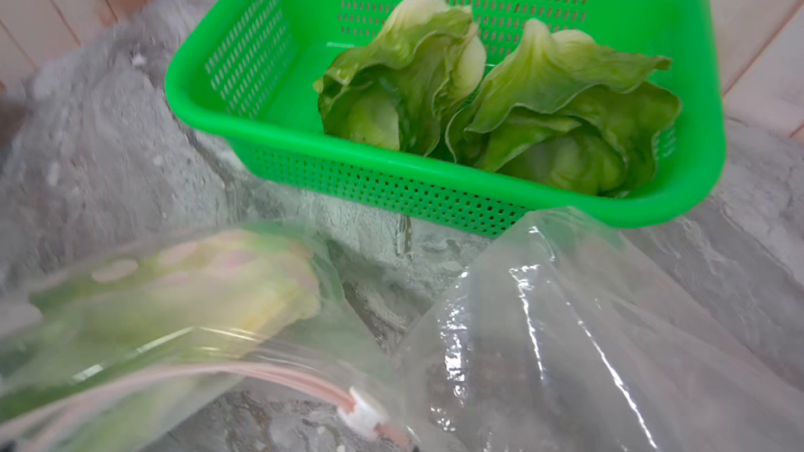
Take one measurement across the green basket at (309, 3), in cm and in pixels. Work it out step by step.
Actual size ≈ 37.9 cm
Edge pixels: (170, 65), (720, 101)
Apparent size = √((720 - 170)² + (101 - 65)²) = 551 px
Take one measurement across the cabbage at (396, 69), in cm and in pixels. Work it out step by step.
Actual size ≈ 8.1 cm
Edge pixels: (362, 46), (455, 108)
Apparent size = √((455 - 362)² + (108 - 46)²) = 112 px
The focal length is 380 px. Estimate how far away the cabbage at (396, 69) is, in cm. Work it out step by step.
Depth = focal length × actual size / apparent size = 380 × 8.1 / 112 = 27.5 cm
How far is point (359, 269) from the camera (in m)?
0.310
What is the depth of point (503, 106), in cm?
24.5
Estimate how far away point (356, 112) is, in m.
0.297
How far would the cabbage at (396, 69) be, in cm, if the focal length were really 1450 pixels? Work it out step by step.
Depth = focal length × actual size / apparent size = 1450 × 8.1 / 112 = 104.9 cm
